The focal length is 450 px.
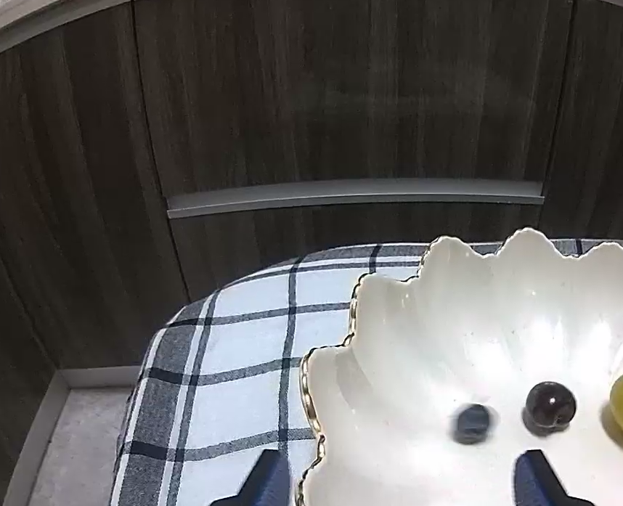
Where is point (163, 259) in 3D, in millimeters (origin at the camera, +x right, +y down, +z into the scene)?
(-251, 3, 728)

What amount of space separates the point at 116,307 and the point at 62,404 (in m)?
0.33

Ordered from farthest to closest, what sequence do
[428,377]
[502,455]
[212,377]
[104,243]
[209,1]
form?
[104,243], [209,1], [212,377], [428,377], [502,455]

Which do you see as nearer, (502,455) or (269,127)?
(502,455)

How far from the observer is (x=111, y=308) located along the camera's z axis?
78.5cm

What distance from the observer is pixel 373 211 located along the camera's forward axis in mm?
670

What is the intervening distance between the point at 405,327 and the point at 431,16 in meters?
0.47

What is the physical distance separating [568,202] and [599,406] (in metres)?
0.53

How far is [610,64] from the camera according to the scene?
51.5 centimetres

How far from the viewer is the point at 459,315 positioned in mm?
252

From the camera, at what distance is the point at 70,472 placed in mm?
748

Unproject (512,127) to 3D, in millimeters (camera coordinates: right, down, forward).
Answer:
(281, -196, 592)

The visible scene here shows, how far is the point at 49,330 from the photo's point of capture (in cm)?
81.6

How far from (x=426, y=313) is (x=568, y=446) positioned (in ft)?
0.36

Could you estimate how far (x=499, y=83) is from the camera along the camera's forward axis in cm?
56.0

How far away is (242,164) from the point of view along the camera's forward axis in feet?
2.12

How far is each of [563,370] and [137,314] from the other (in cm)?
73.8

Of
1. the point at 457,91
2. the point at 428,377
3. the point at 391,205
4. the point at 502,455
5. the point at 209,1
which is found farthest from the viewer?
the point at 391,205

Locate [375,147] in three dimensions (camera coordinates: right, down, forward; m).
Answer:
(0.087, -0.154, 0.626)

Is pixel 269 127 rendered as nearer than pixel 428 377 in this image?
No

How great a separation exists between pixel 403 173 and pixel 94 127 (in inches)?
18.70

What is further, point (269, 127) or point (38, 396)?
point (38, 396)

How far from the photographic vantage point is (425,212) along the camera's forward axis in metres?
0.67
